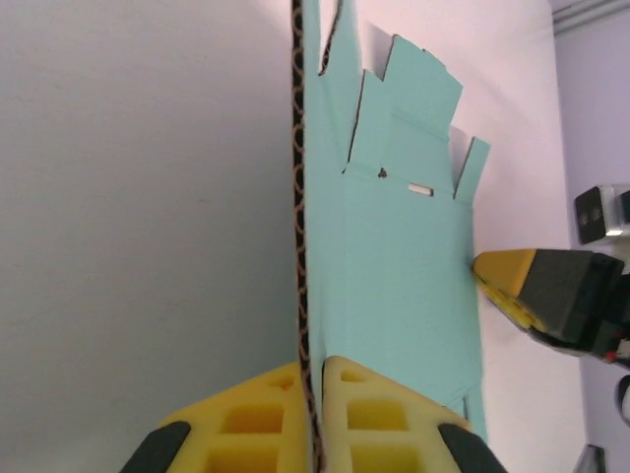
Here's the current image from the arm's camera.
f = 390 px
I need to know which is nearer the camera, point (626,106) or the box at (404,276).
box at (404,276)

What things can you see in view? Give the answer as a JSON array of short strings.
["light teal cardboard sheet with flaps", "yellow gripper fingers", "another gripper with a yellow and black tip", "white table surface"]

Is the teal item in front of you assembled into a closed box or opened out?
It is opened out, with its flaps spread and not assembled into a closed box.

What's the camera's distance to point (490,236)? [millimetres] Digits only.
348

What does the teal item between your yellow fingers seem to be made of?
It seems to be made of corrugated cardboard.

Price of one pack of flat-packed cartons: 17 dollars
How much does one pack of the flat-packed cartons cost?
17 dollars

